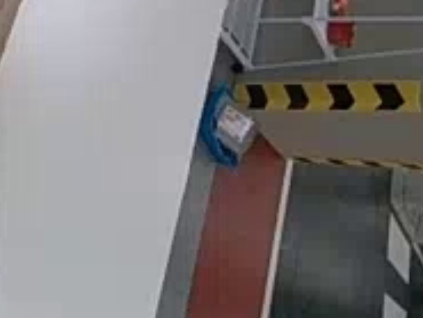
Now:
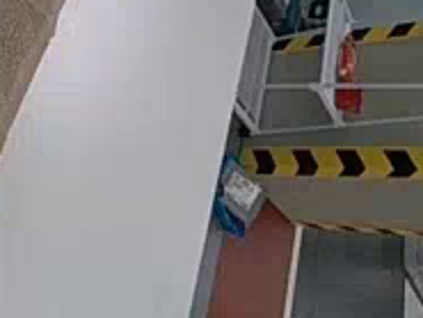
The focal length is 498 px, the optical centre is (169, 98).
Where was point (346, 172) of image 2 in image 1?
[336, 106]
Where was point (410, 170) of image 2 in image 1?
[397, 103]
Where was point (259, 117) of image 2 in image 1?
[253, 52]
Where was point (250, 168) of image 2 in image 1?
[243, 102]
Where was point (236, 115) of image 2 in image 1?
[230, 51]
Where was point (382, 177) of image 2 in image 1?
[371, 110]
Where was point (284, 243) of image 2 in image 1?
[275, 176]
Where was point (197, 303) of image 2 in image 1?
[191, 229]
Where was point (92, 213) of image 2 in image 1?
[92, 92]
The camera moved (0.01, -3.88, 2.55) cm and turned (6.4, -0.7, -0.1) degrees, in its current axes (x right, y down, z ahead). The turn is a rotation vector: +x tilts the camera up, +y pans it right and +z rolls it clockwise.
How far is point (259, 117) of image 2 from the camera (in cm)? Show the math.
Match in image 1: (253, 52)
Lens distortion: small
Corrected for the turn = (253, 52) rotated by (-6.4, 0.7, 0.1) degrees = (259, 108)
Disparity in y = 108 - 117 = -9 px, too small to triangulate
Depth by eye ≈ 233.3 cm
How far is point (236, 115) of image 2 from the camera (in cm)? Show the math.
Match in image 1: (230, 51)
Lens distortion: small
Corrected for the turn = (230, 51) rotated by (-6.4, 0.7, 0.1) degrees = (236, 107)
Disparity in y = 107 - 115 = -8 px, too small to triangulate
Depth by eye ≈ 226.7 cm
